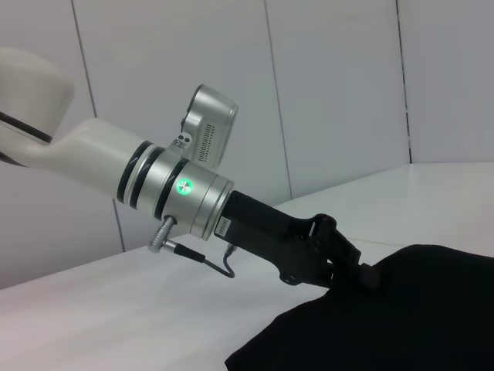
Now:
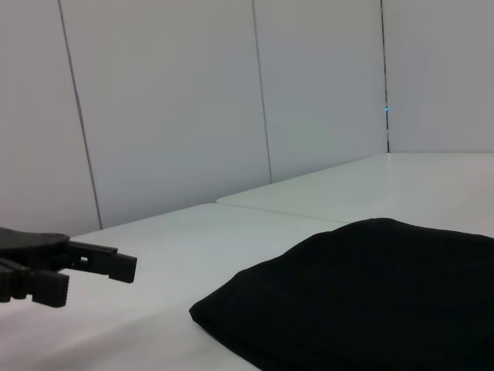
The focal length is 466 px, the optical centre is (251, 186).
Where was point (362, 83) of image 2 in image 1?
[381, 91]
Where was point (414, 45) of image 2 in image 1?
[433, 51]
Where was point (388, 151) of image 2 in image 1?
[411, 161]
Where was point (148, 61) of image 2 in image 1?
[165, 80]
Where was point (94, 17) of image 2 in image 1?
[111, 40]
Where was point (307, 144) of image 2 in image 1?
[327, 155]
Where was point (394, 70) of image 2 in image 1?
[414, 77]
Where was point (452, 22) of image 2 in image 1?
[471, 27]
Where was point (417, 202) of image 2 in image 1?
[441, 215]
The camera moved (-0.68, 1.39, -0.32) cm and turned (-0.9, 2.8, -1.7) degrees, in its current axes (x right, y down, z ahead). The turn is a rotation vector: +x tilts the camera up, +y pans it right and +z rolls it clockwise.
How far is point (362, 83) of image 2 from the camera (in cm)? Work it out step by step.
In image 1: (381, 91)
Lens distortion: small
Corrected for the turn = (381, 91) rotated by (0.9, -2.8, 1.7) degrees = (360, 88)
Shift in y = 88 - 83 = 5 px, too small to triangulate
Estimated depth: about 119.8 cm
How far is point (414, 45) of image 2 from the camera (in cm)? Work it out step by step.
In image 1: (433, 51)
Lens distortion: small
Corrected for the turn = (433, 51) rotated by (0.9, -2.8, 1.7) degrees = (412, 51)
Shift in y = 51 - 45 = 6 px, too small to triangulate
Estimated depth: about 115.7 cm
